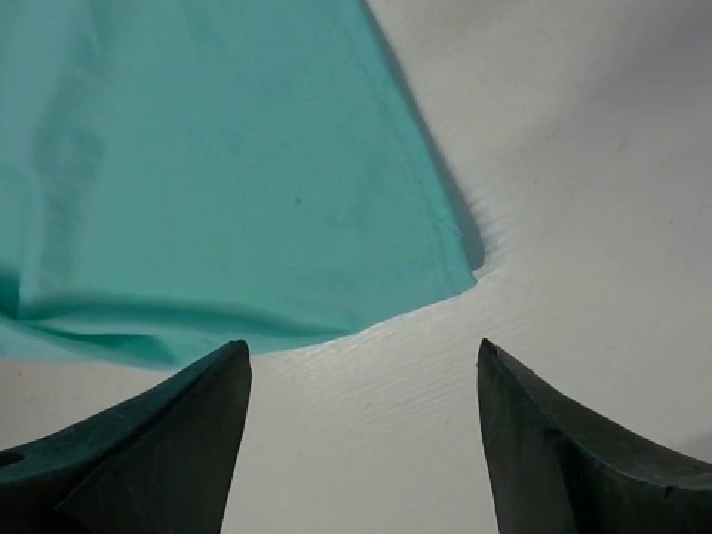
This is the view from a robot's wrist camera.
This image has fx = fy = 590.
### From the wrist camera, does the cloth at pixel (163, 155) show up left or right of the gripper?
Left

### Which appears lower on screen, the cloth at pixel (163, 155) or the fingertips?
The fingertips

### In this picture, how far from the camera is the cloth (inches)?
11 inches

